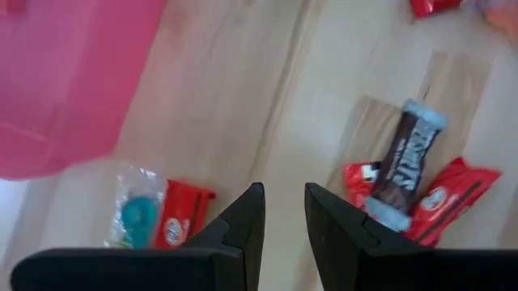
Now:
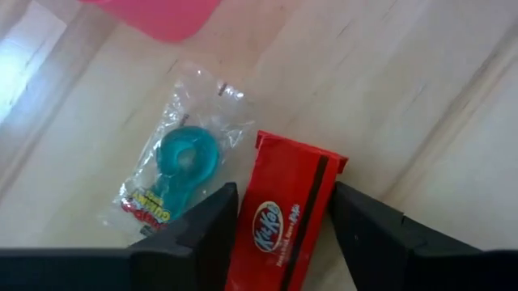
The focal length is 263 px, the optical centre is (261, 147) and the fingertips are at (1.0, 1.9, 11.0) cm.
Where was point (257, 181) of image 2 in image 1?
[167, 207]
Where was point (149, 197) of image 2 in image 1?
[123, 244]
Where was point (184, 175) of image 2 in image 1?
[139, 226]
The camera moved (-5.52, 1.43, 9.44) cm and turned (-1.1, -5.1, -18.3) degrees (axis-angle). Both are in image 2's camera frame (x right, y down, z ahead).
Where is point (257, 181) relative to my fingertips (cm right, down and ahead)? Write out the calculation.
Same point in image 1: (167, 207)
Lens distortion: small
Without the rotation = (167, 207) rotated by (1.1, 5.1, 18.3) degrees = (180, 172)
Shift in x = 180 - 257 = -77 px
Pixels from centre = 180 - 261 = -81 px
Depth = (focal length * move right - pixels from centre * move ahead) / shift = (263 * (-5.52) - (-81) * 9.44) / (-77) = (-1451.76 - (-764.64)) / (-77) = -687.12 / (-77) = 8.9 cm
Right of the camera = (x - centre x) * depth / focal length = (257 - 261) * 8.9 / 263 = -0.1 cm
Down from the camera = (y - centre y) * depth / focal length = (181 - 147) * 8.9 / 263 = 1.2 cm
From the fingertips = (right, down, depth) - fingertips = (-0.1, 1.2, 8.9) - (1.0, 1.9, 11.0) = (-1.1, -0.7, -2.1) cm
If I closed now, would that point be between the fingertips? maybe
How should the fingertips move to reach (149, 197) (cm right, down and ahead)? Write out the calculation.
Same point in image 1: (123, 244)
Lens distortion: small, but the shift is too small to rely on once the turn is undone
Depth: about 11.1 cm
Right of the camera = (x - centre x) * depth / focal length = (149 - 261) * 11.1 / 263 = -4.7 cm
Down from the camera = (y - centre y) * depth / focal length = (197 - 147) * 11.1 / 263 = 2.1 cm
From the fingertips = (right, down, depth) - fingertips = (-4.7, 2.1, 11.1) - (1.0, 1.9, 11.0) = (-5.7, 0.2, 0.1) cm
If I closed now, would that point be between the fingertips? no
